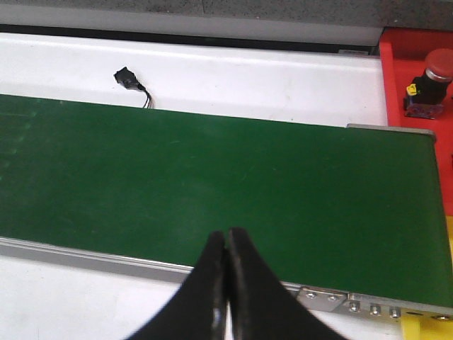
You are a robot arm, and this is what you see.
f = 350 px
Is the red tray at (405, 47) found on the right side of the jaws from the camera's view? (yes/no)
Answer: yes
Work out how far left or right the red-capped button is from the claw. Measure in inches. Digits only. Positive means right.
Answer: 8.4
Along the approach vector, what's the offset from the TCP to the red tray (inches)? Digits only.
Answer: 14.0
In this camera frame, is the red tray above or below where the gripper is pointing, i.e. should it move up or down?
Answer: up
